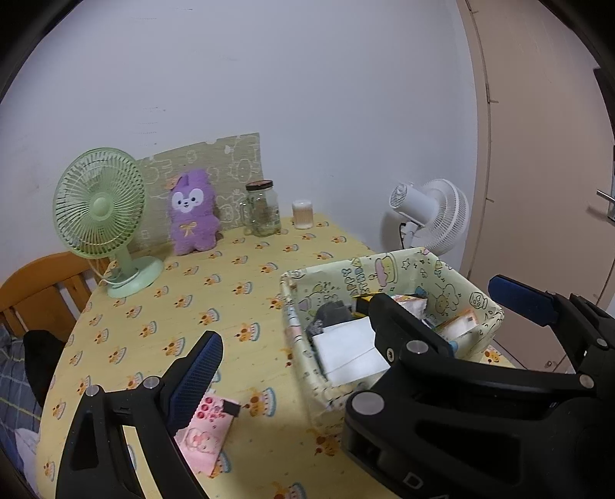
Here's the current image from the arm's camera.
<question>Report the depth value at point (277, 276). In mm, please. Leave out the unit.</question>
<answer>450</answer>
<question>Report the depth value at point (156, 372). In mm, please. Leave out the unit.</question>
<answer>256</answer>
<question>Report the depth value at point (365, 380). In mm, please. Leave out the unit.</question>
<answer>141</answer>
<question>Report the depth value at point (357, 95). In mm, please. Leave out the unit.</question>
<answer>630</answer>
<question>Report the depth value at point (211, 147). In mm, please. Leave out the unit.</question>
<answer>569</answer>
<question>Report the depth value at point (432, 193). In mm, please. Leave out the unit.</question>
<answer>742</answer>
